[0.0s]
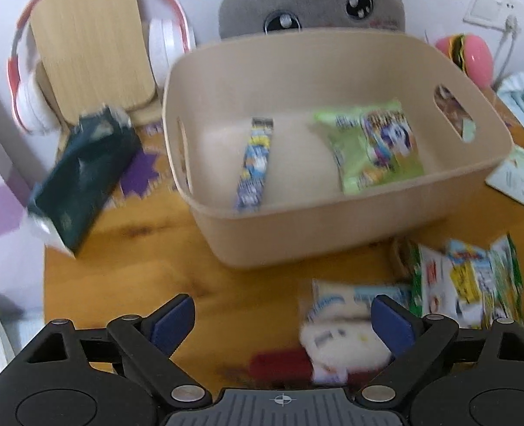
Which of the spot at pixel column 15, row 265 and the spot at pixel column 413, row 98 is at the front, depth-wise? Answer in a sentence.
Looking at the spot at pixel column 15, row 265 and the spot at pixel column 413, row 98, what sits nearer the lens is the spot at pixel column 413, row 98.

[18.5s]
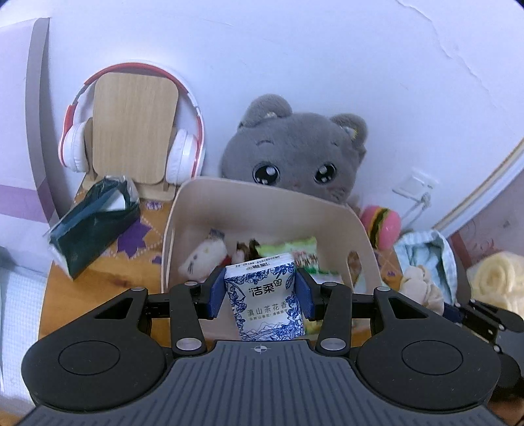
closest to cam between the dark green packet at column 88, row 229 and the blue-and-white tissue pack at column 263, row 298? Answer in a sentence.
Between the dark green packet at column 88, row 229 and the blue-and-white tissue pack at column 263, row 298, the one closer to the camera is the blue-and-white tissue pack.

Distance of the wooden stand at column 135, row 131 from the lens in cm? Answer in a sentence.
The depth of the wooden stand at column 135, row 131 is 32.3 centimeters.

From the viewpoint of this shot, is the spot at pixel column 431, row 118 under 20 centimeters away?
No.

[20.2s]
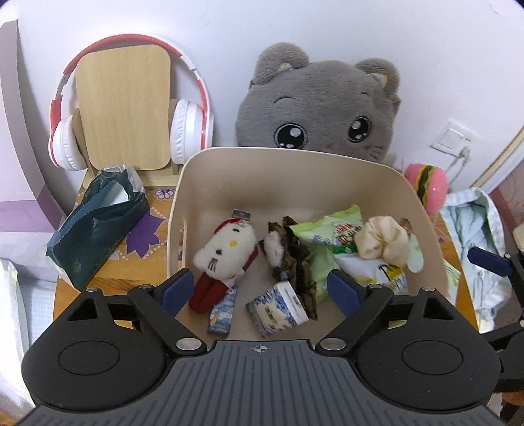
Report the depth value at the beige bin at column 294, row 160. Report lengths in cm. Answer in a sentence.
By my estimate, the beige bin at column 294, row 160 is 28.3 centimeters from the camera.

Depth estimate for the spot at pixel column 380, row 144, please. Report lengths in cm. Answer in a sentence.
Seen from the camera, the spot at pixel column 380, row 144 lies at a depth of 35.1 centimeters.

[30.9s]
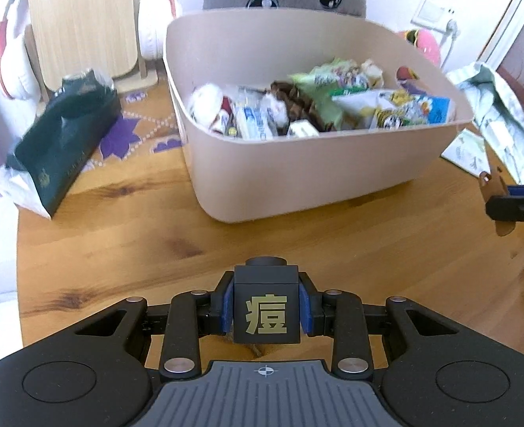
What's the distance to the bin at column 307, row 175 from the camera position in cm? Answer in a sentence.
The camera sees the bin at column 307, row 175 at a depth of 21.4 centimeters.

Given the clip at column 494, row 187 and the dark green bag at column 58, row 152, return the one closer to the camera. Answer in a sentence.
From the camera's viewpoint, the closer of the clip at column 494, row 187 and the dark green bag at column 58, row 152 is the clip.

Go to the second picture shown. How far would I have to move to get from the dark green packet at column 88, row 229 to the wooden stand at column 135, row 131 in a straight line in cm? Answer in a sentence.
In the real scene, the dark green packet at column 88, row 229 and the wooden stand at column 135, row 131 are separated by 16.1 centimeters, point to point.

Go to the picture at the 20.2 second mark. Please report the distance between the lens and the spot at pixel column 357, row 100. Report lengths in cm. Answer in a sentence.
The depth of the spot at pixel column 357, row 100 is 28.9 centimeters.

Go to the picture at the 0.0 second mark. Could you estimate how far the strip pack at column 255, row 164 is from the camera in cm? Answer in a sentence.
The depth of the strip pack at column 255, row 164 is 32.6 centimeters.

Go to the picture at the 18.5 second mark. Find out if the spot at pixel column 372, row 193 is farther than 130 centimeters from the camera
No.

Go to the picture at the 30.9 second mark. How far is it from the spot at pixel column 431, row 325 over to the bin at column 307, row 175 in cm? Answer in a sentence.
The direct distance between the spot at pixel column 431, row 325 and the bin at column 307, row 175 works out to 15.2 centimeters.

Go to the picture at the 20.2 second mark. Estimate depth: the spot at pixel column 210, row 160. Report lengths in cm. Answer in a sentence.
From where the picture was taken, the spot at pixel column 210, row 160 is about 25.8 centimeters away.

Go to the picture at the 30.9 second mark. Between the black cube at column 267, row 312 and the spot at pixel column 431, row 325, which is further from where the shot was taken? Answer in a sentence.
Of the spot at pixel column 431, row 325 and the black cube at column 267, row 312, the one farther from the camera is the black cube at column 267, row 312.

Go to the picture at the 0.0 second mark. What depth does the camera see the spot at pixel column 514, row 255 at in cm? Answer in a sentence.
The range from the camera to the spot at pixel column 514, row 255 is 21.2 centimeters.

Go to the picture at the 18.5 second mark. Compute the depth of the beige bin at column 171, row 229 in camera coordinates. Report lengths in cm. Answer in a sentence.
The distance between the lens and the beige bin at column 171, row 229 is 27.1 centimeters.

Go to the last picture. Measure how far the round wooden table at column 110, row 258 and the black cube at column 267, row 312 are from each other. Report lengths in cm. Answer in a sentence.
The straight-line distance between the round wooden table at column 110, row 258 and the black cube at column 267, row 312 is 17.2 centimeters.

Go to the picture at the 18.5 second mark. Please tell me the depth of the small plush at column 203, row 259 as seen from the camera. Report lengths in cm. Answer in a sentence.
The camera depth at the small plush at column 203, row 259 is 30.0 centimeters.

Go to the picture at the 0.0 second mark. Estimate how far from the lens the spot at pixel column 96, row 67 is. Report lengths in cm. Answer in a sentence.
The depth of the spot at pixel column 96, row 67 is 33.1 centimeters.

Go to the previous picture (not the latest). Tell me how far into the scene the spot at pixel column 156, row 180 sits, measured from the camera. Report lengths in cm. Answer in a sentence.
The spot at pixel column 156, row 180 appears at a camera distance of 34.8 centimeters.

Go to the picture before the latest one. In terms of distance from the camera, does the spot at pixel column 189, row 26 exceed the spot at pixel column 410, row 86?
No.

